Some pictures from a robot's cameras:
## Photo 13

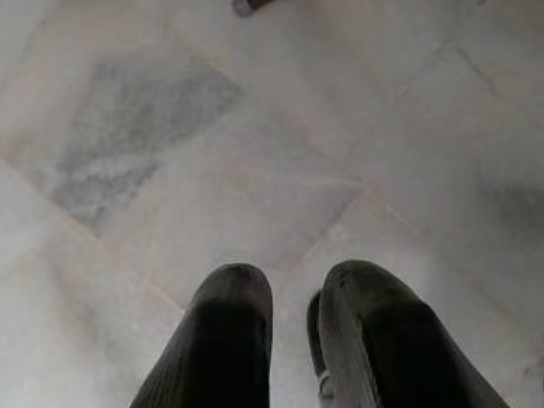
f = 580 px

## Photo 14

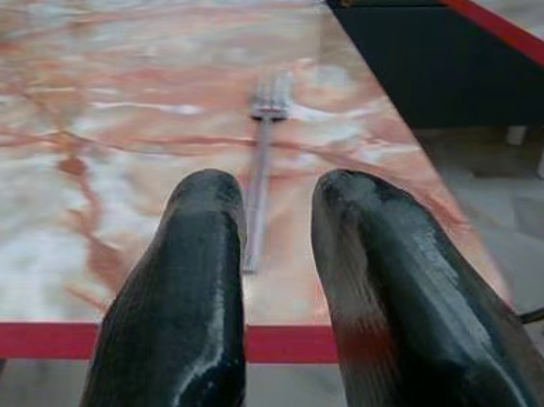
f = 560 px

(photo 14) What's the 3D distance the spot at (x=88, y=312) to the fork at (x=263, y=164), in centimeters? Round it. 14
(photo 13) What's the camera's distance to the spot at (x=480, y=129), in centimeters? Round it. 67
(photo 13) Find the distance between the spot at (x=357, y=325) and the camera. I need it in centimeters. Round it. 7
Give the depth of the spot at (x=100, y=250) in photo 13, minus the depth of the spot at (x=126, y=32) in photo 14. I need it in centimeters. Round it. 9
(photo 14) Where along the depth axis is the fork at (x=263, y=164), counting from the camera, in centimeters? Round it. 31
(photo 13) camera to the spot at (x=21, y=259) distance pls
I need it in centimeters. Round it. 68
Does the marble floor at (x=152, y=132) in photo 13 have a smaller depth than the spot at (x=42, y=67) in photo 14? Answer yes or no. No
